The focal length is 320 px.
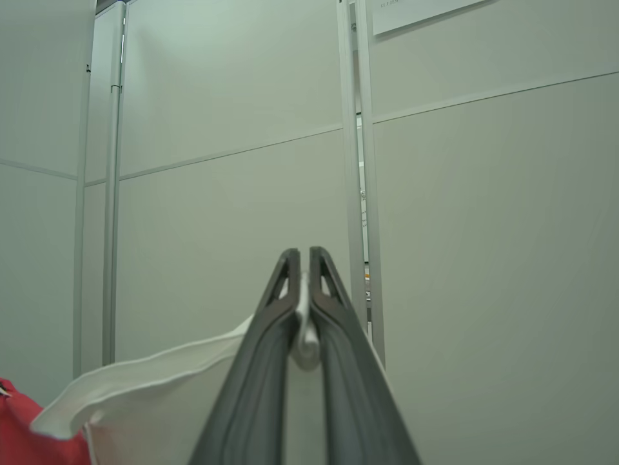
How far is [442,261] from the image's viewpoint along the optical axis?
1.914ft

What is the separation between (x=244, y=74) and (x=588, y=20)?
2.211 feet

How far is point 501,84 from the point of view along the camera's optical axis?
22.41 inches

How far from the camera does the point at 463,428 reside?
555mm

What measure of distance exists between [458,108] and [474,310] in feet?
1.203

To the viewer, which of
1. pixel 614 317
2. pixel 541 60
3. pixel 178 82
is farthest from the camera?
pixel 178 82

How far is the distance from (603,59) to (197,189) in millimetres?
836

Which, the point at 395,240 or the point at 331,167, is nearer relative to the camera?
the point at 395,240

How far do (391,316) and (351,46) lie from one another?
0.563m

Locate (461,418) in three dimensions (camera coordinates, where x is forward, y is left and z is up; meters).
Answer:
(0.557, -0.263, -0.323)

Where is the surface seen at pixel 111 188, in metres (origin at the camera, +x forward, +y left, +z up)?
(0.923, 0.595, 0.133)

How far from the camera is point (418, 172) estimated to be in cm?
60.5

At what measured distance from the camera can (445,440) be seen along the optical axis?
562 mm

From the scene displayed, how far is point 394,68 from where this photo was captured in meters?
0.642

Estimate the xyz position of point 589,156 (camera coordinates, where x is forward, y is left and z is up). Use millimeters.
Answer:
(514, -447, 121)

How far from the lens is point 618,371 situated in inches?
18.92

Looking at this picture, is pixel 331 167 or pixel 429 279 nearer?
pixel 429 279

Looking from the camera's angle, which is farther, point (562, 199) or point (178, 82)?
point (178, 82)

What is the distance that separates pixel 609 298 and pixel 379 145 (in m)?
0.447

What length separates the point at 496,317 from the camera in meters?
0.550

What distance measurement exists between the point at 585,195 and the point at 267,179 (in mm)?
587

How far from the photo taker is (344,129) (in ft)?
2.225

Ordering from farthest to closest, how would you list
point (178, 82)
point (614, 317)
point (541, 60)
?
point (178, 82), point (541, 60), point (614, 317)
